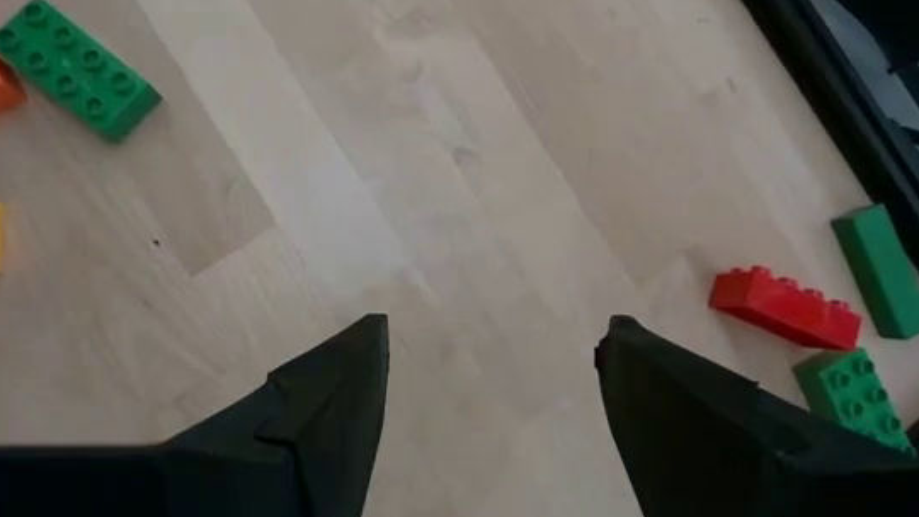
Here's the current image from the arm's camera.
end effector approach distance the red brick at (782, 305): 15.0 cm.
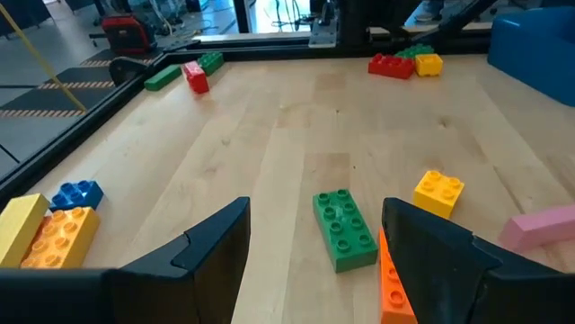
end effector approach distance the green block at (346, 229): 9.5 cm.
